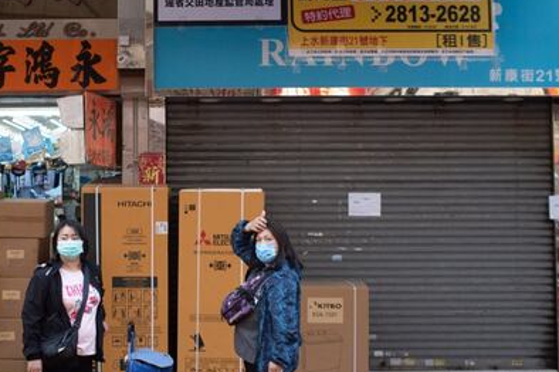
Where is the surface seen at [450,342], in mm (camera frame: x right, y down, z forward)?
(1809, 1667, 9334)

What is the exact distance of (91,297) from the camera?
5.76 metres

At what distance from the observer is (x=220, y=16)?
29.0 ft

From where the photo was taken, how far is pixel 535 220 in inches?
371

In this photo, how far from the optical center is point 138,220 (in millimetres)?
8170

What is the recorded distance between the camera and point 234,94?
29.1 feet

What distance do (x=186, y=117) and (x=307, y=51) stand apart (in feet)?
4.87

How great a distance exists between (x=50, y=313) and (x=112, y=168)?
158 inches

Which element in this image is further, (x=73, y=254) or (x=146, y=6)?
(x=146, y=6)

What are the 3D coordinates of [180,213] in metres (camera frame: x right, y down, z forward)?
(-0.96, 0.27, 8.24)

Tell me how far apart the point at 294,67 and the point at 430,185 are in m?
1.97

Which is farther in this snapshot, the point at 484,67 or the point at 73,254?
the point at 484,67

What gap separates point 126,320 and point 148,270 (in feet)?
1.69

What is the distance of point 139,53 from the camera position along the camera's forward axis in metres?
9.09

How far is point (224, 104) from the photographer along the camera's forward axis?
362 inches

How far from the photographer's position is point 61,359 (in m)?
5.55

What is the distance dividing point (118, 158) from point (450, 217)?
3.70m

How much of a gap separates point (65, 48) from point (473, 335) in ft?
17.7

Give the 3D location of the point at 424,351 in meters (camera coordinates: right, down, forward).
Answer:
(1.53, 1.75, 9.29)

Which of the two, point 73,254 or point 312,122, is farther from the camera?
point 312,122

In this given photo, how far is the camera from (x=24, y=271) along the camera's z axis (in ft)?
26.2
